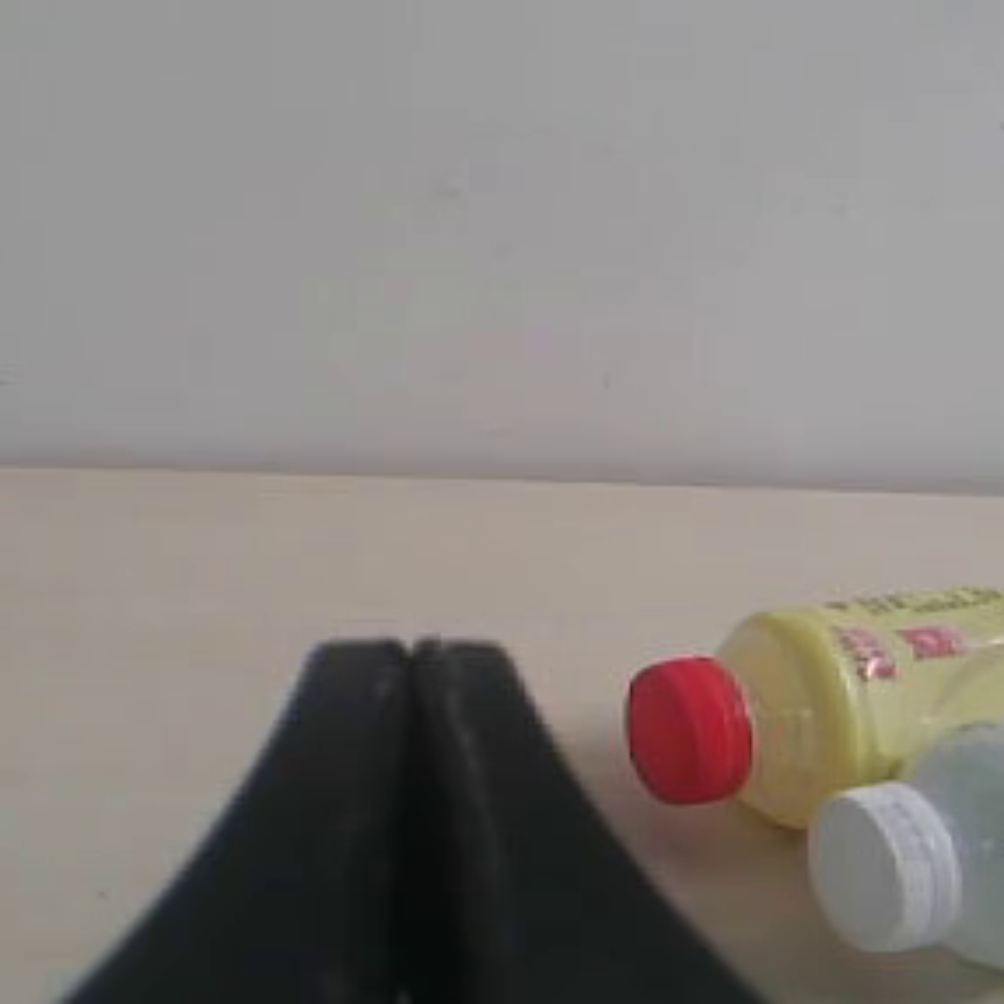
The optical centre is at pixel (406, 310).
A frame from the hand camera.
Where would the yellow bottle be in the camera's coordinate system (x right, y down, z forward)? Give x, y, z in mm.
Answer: [117, 111, 488]
